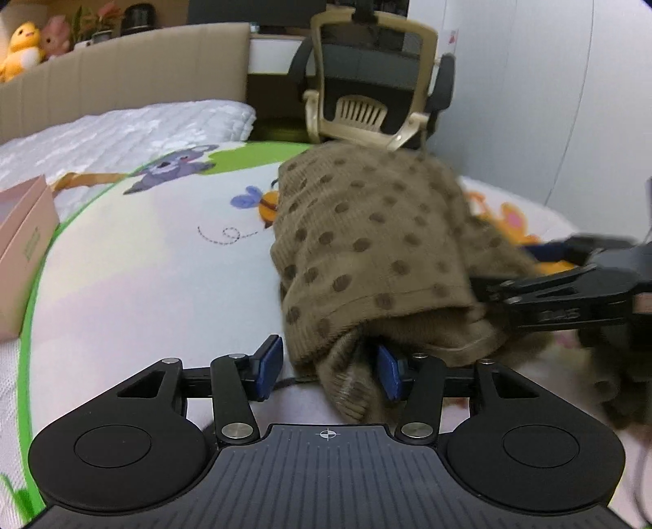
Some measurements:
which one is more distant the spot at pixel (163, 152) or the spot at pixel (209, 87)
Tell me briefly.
I'd go with the spot at pixel (209, 87).
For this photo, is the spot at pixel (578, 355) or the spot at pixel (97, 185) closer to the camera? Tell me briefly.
The closer one is the spot at pixel (578, 355).
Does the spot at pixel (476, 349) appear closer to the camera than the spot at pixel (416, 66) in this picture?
yes
